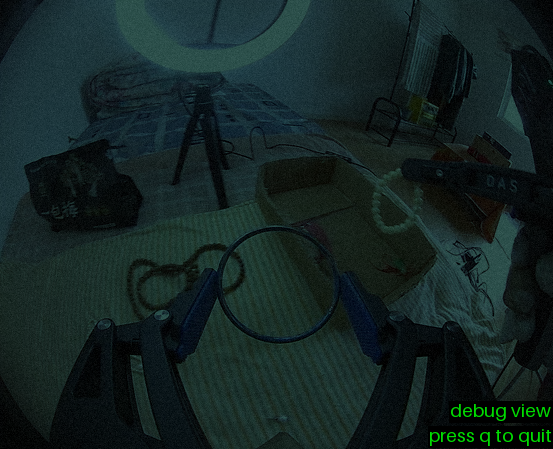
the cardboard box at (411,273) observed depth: 0.263 metres
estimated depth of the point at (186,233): 0.288 metres
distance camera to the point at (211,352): 0.182 metres
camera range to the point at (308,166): 0.370 metres
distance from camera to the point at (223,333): 0.199 metres
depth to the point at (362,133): 1.686 metres
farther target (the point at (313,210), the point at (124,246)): the point at (313,210)
